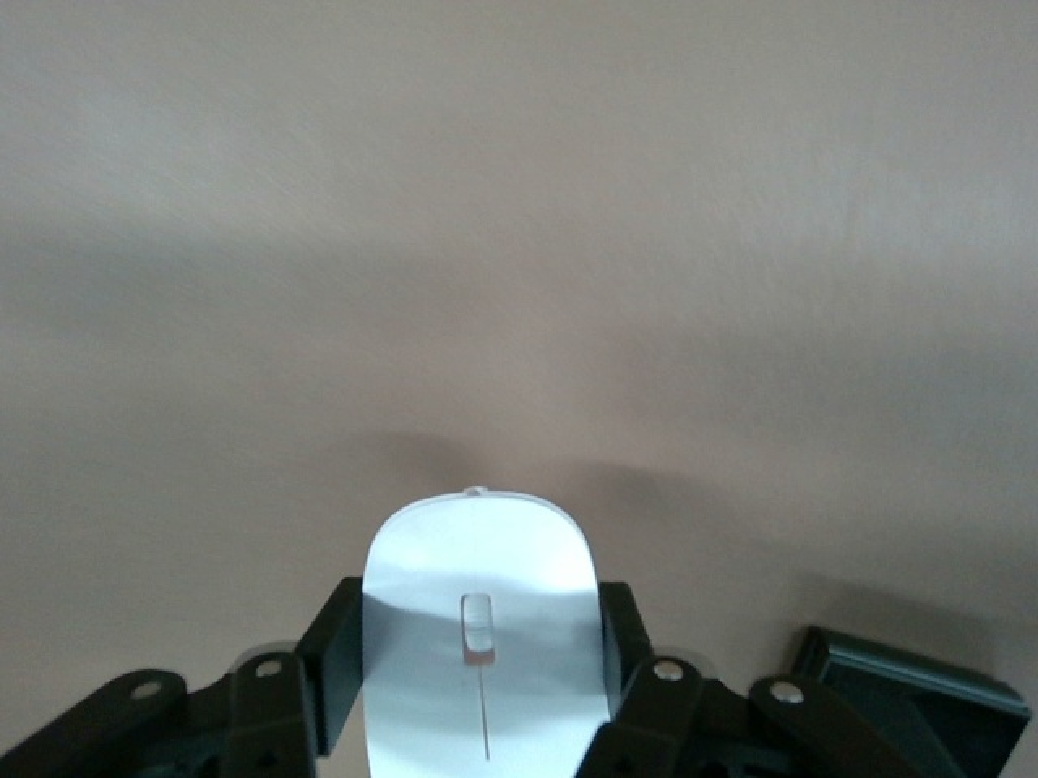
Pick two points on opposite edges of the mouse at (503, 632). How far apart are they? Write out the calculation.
Real size ≈ 5.2 cm
Endpoints: (364, 632), (600, 632)
Size in the image = 600 - 364 = 236 px
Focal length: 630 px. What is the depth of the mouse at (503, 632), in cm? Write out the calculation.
Depth = focal length * real size / size in the image = 630 * 5.2 / 236 = 13.9 cm
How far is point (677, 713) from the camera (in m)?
0.101
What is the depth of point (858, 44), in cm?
18.4
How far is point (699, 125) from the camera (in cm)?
18.9
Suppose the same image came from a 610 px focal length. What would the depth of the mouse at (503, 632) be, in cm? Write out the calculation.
Depth = focal length * real size / size in the image = 610 * 5.2 / 236 = 13.4 cm
